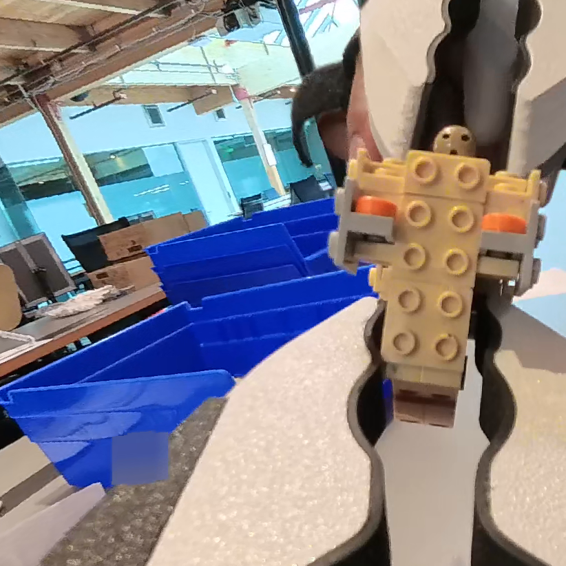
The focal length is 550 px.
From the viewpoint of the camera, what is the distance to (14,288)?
2.204m

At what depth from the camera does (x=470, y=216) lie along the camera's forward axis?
0.322 ft

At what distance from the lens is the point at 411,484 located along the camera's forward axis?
1.066ft

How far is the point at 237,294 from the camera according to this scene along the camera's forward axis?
0.611m

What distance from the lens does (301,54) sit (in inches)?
62.33

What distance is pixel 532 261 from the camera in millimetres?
94

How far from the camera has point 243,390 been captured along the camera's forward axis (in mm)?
99

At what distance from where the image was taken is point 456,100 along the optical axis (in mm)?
170
